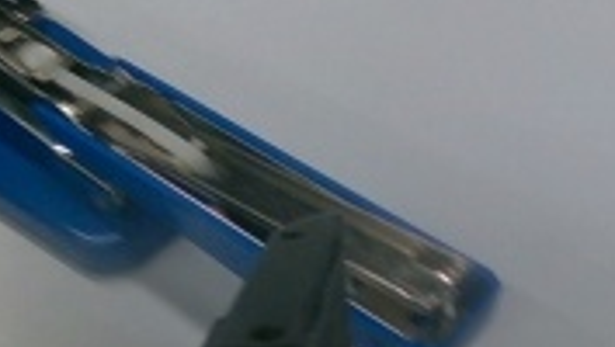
1. In terms of depth, which comes first from the camera: pixel (168, 293) or pixel (411, 32)?
A) pixel (168, 293) B) pixel (411, 32)
A
2. How much further from the camera does pixel (484, 46) appear to be than pixel (425, 244)?
A) 10.7cm B) 22.1cm C) 5.2cm D) 2.5cm
A
3. Measured from the camera, is pixel (60, 116) farther than pixel (373, 78)?
A) No B) Yes
A
4. At what distance from the camera does pixel (99, 255) appear?
A) 28.8cm B) 18.5cm
B
